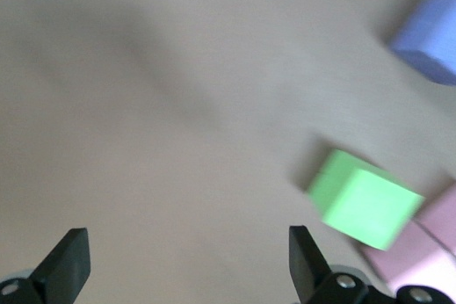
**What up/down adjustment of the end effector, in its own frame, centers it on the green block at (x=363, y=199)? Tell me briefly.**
Move 3.7 cm down.

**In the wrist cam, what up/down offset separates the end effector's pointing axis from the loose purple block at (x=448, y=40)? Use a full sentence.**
In tool coordinates, the vertical delta from the gripper's pointing axis to the loose purple block at (x=448, y=40) is 10.1 cm up.

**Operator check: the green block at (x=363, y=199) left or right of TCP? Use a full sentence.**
The green block at (x=363, y=199) is positioned to the gripper's right.

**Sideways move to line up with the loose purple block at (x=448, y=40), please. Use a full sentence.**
Measured sideways from the fingers, the position of the loose purple block at (x=448, y=40) is 20.4 cm right.

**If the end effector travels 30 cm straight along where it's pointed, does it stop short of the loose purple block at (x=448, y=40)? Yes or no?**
No

